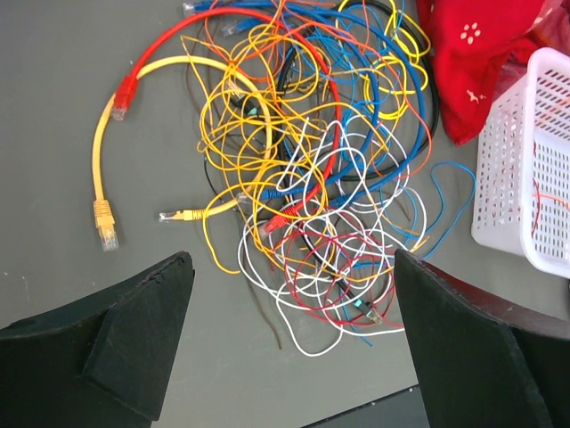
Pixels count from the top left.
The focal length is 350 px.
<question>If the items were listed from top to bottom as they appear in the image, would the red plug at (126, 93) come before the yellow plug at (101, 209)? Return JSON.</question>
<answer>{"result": "yes"}</answer>
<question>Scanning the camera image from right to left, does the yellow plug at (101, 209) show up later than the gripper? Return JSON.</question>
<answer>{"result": "yes"}</answer>
